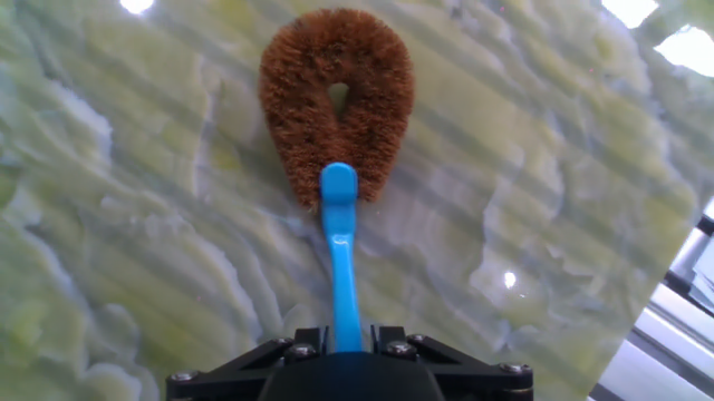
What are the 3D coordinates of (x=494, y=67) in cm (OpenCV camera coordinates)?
(8.0, -7.7, 30.2)

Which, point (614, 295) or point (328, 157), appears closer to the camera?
point (328, 157)

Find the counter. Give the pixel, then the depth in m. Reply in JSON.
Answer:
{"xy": [558, 201], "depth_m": 0.300}

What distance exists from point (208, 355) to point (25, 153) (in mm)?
155

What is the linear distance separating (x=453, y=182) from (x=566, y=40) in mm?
109

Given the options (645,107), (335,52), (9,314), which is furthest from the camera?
(645,107)

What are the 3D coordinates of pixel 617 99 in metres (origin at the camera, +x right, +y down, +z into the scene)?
(0.154, -0.058, 0.304)

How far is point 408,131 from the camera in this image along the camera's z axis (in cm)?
29.8

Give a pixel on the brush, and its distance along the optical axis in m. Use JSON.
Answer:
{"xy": [338, 133], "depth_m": 0.262}

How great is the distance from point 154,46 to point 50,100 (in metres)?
0.066

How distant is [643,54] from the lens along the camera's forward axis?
30.6cm

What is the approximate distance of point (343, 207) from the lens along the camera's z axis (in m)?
0.271

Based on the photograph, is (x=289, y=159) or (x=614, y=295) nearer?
(x=289, y=159)

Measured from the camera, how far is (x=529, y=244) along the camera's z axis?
29.8 cm

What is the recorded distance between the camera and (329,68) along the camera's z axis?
24.6cm

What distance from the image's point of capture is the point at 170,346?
0.286 meters

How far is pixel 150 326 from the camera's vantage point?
0.937 feet

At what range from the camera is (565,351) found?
29.6 cm

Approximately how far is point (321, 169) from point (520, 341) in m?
0.154
